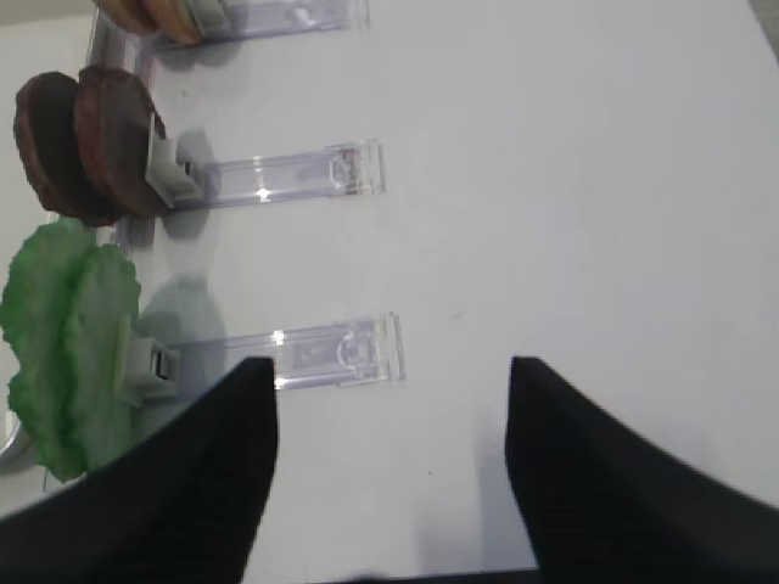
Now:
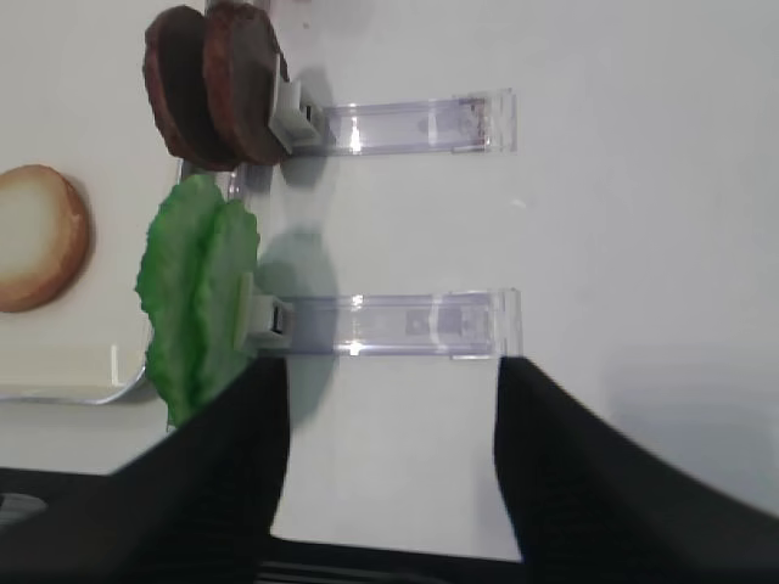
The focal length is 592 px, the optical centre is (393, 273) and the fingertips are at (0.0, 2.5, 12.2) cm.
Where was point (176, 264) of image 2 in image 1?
[42, 297]
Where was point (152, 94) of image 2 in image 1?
[24, 150]
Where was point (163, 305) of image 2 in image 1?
[27, 334]
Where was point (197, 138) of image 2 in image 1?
[72, 192]
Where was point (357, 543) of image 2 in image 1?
out of view
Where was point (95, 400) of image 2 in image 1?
out of view
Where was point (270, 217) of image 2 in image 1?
[153, 269]
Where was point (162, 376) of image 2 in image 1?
[27, 407]
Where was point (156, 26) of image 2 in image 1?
[27, 88]
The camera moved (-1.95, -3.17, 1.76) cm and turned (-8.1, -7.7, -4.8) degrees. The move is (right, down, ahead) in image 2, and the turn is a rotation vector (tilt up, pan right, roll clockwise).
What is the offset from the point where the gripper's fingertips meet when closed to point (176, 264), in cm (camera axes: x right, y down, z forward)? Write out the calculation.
Match in image 1: (42, 297)
Lens distortion: small
Without the rotation = (42, 297) rotated by (8.1, 7.7, 4.8) degrees = (143, 190)
Disparity in y = 190 - 264 = -74 px
Pixels from centre = 190 - 273 = -83 px
Depth = (focal length · move down - pixels from centre · move ahead) / disparity = (592 · (-3.17) - (-83) · 1.76) / (-74) = (-1876.64 - (-146.08)) / (-74) = -1730.56 / (-74) = 23.4 cm
Right of the camera = (x - centre x) · depth / focal length = (176 - 393) · 23.4 / 592 = -8.6 cm
Down from the camera = (y - centre y) · depth / focal length = (264 - 273) · 23.4 / 592 = -0.4 cm
From the fingertips = (right, down, depth) - fingertips = (-8.6, -0.4, 23.4) - (0.0, 2.5, 12.2) = (-8.6, -2.9, 11.2) cm
If I closed now, would that point be between the fingertips? no
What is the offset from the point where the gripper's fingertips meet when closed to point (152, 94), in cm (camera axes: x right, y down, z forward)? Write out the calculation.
Match in image 1: (24, 150)
Lens distortion: small
Without the rotation = (24, 150) rotated by (8.1, 7.7, 4.8) degrees = (128, 45)
Disparity in y = 45 - 94 = -49 px
Pixels from centre = 45 - 273 = -228 px
Depth = (focal length · move down - pixels from centre · move ahead) / disparity = (592 · (-3.17) - (-228) · 1.76) / (-49) = (-1876.64 - (-401.28)) / (-49) = -1475.36 / (-49) = 30.1 cm
Right of the camera ≈ -12.1 cm
Down from the camera ≈ -9.0 cm
From the fingertips = (right, down, depth) - fingertips = (-12.1, -9.0, 30.1) - (0.0, 2.5, 12.2) = (-12.1, -11.5, 17.9) cm
If I closed now, would that point be between the fingertips? no
